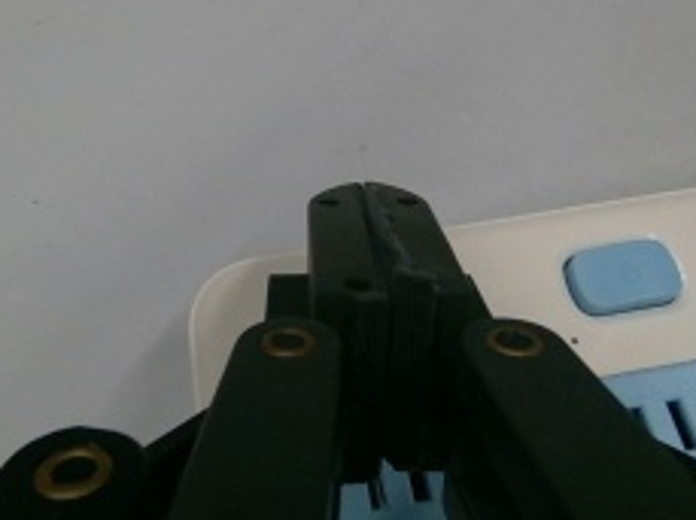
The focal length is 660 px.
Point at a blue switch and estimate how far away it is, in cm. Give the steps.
Location: (621, 275)
Endpoints: (571, 287), (675, 266)
Span in the image = √((675 − 571)² + (287 − 266)²) = 106 px
Physical span ≈ 1.8 cm
Depth = focal length × physical span / span in the image = 660 × 1.8 / 106 = 11.2 cm
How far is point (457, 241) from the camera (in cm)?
11.6
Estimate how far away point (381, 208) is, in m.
0.099
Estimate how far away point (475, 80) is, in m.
0.169
